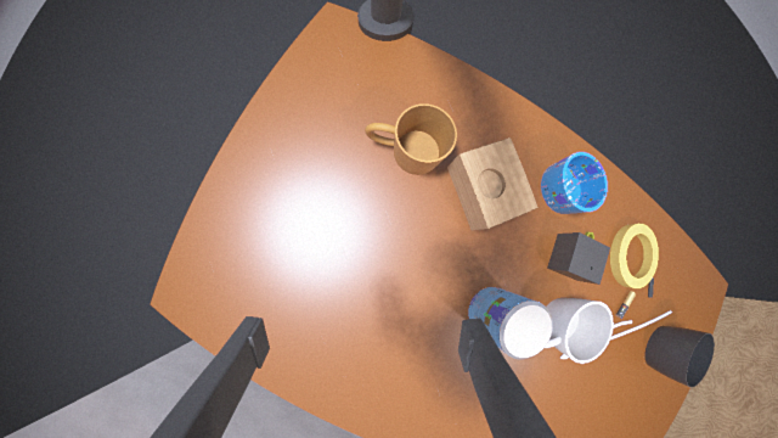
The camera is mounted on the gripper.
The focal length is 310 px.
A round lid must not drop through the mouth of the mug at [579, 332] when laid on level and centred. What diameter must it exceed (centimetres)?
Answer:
7.9 cm
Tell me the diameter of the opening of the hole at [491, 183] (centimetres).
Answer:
3.7 cm
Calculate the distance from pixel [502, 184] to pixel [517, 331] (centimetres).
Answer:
17.6 cm
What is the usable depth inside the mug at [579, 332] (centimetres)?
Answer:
7.5 cm
